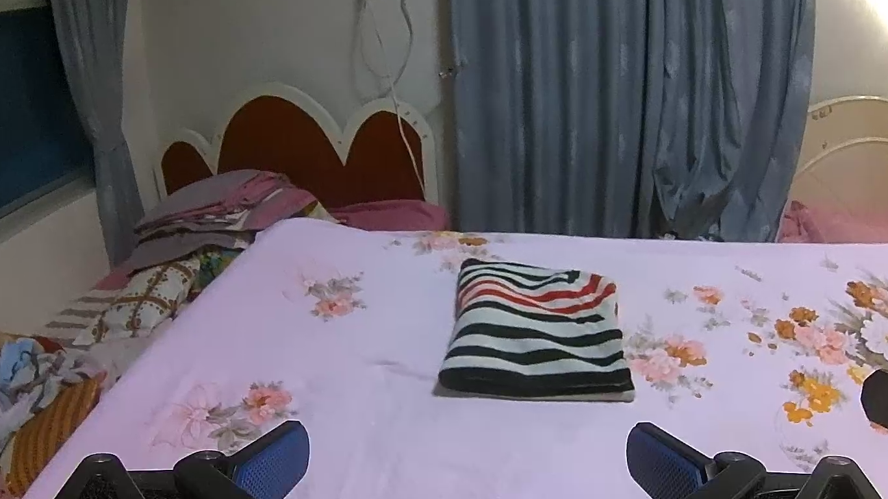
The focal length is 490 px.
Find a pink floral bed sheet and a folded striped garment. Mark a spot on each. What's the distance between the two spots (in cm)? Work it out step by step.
Pink floral bed sheet: at (366, 354), depth: about 58.0 cm
Folded striped garment: at (535, 341), depth: about 56.3 cm
Difference across the image: about 20.2 cm
Depth difference = 58.0 - 56.3 = 1.7 cm
Distance = sqrt(difference across the image^2 + depth difference^2) = sqrt(20.2^2 + 1.7^2) = 20.3 cm
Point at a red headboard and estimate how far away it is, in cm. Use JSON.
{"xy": [301, 152], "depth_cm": 187.4}
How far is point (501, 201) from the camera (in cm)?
188.6
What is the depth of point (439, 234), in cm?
91.1
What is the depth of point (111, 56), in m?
1.346
